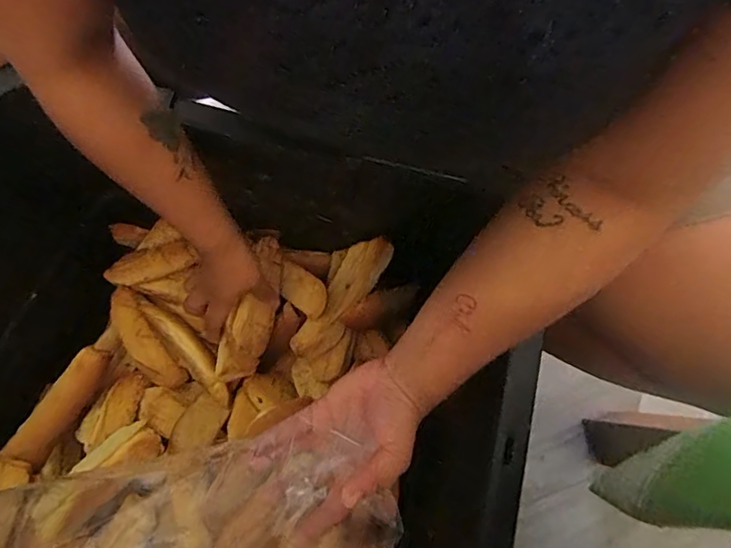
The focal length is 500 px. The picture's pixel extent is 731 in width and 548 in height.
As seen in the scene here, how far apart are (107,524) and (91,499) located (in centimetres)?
2.7

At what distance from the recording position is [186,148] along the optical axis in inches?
14.32

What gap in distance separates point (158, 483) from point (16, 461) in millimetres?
138

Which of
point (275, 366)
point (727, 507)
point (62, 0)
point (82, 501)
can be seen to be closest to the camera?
point (62, 0)

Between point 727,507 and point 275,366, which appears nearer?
point 727,507

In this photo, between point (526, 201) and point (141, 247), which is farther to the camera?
point (141, 247)

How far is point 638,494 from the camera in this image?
36.7 centimetres

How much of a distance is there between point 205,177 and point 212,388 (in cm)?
24.2

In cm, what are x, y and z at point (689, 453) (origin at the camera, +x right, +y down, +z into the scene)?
(19.3, 10.8, 34.7)

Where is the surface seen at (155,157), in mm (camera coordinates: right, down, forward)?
(-149, -82, 335)

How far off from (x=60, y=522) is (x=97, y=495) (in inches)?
1.42

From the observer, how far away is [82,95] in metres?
0.281

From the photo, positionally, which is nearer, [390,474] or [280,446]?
[390,474]

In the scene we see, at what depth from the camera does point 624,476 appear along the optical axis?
37.4cm

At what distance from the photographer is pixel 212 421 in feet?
1.620

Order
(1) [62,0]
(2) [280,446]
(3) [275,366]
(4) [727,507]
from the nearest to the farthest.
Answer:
(1) [62,0] → (4) [727,507] → (2) [280,446] → (3) [275,366]

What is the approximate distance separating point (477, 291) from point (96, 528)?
40.4 cm

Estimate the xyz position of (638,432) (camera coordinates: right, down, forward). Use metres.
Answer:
(0.296, 0.175, 0.624)

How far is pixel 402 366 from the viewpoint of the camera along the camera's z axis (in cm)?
37.0

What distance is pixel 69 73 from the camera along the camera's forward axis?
0.267 metres

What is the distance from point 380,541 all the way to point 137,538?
22.4cm

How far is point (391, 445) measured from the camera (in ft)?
1.159

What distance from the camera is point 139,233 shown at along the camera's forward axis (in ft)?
1.906
